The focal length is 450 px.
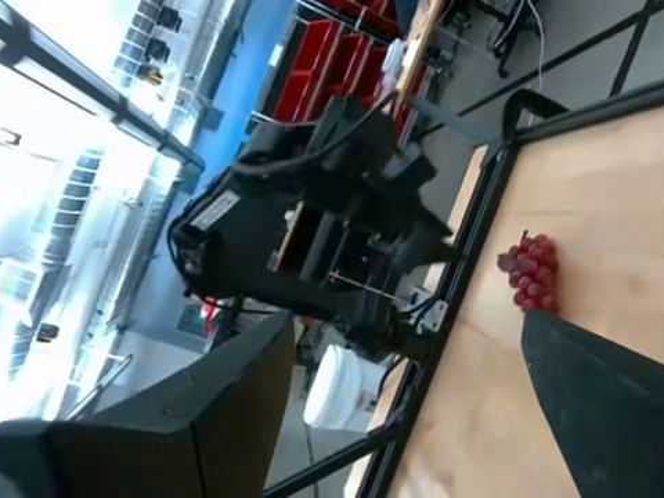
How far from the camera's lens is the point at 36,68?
6.614 ft

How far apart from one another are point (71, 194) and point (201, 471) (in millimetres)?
4384

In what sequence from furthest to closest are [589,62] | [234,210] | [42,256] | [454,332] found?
[42,256] > [589,62] > [454,332] > [234,210]

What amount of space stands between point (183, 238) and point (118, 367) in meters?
5.134

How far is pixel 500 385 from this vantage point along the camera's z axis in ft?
1.738

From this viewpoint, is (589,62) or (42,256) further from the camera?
(42,256)

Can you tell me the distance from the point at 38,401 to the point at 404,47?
4523 mm

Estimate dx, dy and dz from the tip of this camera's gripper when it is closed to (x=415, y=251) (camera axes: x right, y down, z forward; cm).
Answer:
(6.8, -1.7, 34.9)

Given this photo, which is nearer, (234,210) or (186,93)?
(234,210)

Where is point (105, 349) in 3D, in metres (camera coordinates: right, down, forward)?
(-2.419, 1.079, 4.955)

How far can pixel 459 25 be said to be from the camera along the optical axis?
333.8 centimetres

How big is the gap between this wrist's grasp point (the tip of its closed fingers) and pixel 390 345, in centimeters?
60.9

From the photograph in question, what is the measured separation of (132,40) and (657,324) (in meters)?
4.574

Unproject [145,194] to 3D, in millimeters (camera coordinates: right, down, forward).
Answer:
(-1840, -543, 4580)

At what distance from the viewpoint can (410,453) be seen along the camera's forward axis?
692 mm

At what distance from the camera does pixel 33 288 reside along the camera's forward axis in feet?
12.213

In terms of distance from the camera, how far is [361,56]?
173.02 inches

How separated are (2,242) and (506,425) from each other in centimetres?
420.7

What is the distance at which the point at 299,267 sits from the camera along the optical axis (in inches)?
178.90

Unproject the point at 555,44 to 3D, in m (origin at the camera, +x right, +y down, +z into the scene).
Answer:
(1.323, -1.208, 2.541)

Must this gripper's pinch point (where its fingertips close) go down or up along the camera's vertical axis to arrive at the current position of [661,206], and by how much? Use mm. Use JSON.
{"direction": "up", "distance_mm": 58}

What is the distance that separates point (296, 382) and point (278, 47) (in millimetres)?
3327

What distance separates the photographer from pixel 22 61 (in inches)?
75.55

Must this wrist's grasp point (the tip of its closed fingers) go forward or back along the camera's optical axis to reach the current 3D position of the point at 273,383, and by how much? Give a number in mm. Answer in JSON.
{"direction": "back", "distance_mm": 20}

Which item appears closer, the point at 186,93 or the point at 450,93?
the point at 450,93

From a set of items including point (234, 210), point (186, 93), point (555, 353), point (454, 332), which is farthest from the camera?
point (186, 93)

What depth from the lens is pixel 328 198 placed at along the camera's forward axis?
1.615 feet
